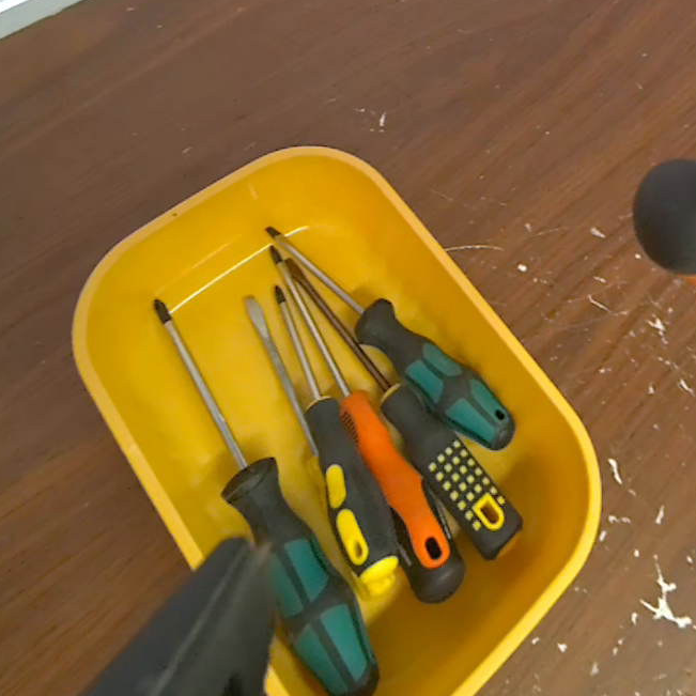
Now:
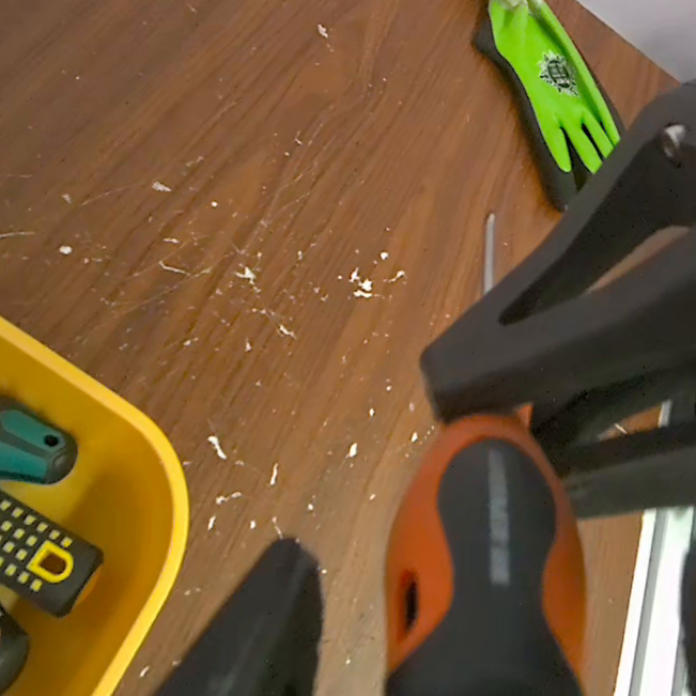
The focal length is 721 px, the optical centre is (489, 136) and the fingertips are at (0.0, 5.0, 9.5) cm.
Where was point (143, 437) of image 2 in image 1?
[573, 435]
